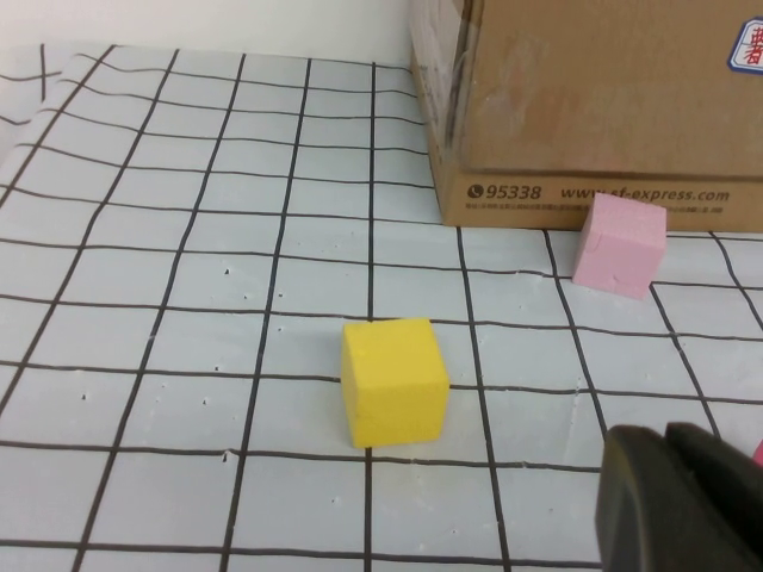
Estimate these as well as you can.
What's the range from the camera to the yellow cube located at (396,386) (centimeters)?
Approx. 26.4 cm.
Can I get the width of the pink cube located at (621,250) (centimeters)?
Approx. 3.8 cm.
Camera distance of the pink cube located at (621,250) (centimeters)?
Approx. 34.9 cm.
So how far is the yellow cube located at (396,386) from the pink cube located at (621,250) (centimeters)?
Approx. 15.0 cm.
